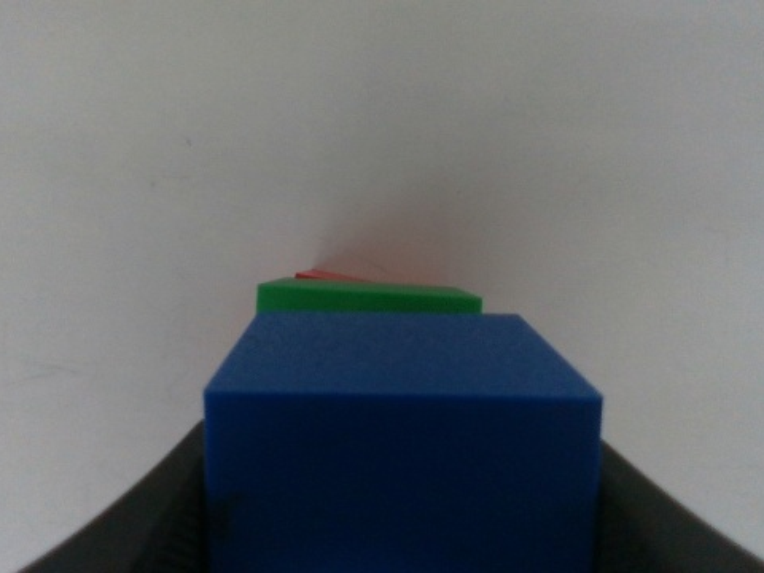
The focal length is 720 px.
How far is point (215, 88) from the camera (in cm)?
25.0
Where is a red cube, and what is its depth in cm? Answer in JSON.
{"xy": [331, 276], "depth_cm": 24.3}
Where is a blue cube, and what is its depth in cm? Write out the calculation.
Position in the image: (397, 430)
Edges: (206, 442), (599, 442)
Apparent span = 599 − 206 = 393 px
Real span ≈ 5.6 cm
Depth = focal length × real span / apparent span = 720 × 5.6 / 393 = 10.3 cm
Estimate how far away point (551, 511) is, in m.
0.099
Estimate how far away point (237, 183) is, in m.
0.252
